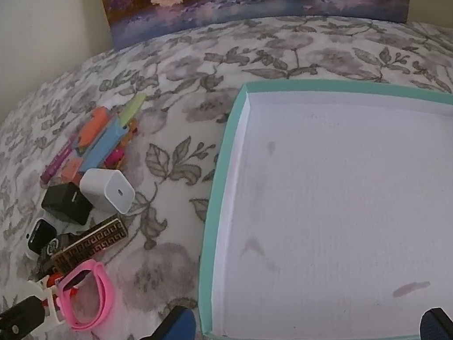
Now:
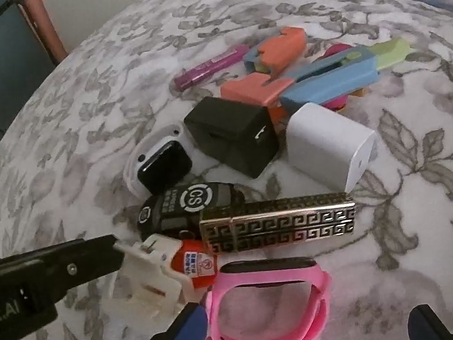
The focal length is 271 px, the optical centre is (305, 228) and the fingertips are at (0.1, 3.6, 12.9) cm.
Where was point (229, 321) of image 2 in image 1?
[84, 311]
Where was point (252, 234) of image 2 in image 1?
[75, 256]
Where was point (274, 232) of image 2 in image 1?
[85, 251]
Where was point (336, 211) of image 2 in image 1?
[109, 227]
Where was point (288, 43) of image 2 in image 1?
[95, 123]
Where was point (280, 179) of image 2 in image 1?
[95, 219]
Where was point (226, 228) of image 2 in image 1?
[63, 257]
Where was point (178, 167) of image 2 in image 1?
[50, 234]
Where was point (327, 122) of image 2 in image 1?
[94, 177]
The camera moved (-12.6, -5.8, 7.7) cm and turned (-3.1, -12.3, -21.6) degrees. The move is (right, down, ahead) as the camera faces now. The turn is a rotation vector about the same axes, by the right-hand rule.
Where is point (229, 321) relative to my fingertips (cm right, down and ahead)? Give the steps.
Same point in image 1: (84, 311)
Lens distortion: too large to triangulate
Estimated depth ≈ 13.8 cm
Right of the camera ≈ -4.2 cm
Down from the camera ≈ 5.1 cm
Offset = (right, down, depth) - fingertips = (-4.2, 5.1, 13.8) - (0.1, 3.6, 12.9) = (-4.3, 1.5, 0.9) cm
Between the fingers? maybe
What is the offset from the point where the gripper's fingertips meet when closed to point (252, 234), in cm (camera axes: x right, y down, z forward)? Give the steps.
Same point in image 1: (75, 256)
Lens distortion: too large to triangulate
Estimated depth ≈ 13.1 cm
Right of the camera = (x - centre x) × depth / focal length = (252 - 305) × 13.1 / 271 = -2.6 cm
Down from the camera = (y - centre y) × depth / focal length = (234 - 228) × 13.1 / 271 = 0.3 cm
Offset = (right, down, depth) - fingertips = (-2.6, 0.3, 13.1) - (0.1, 3.6, 12.9) = (-2.7, -3.3, 0.2) cm
Between the fingers? no
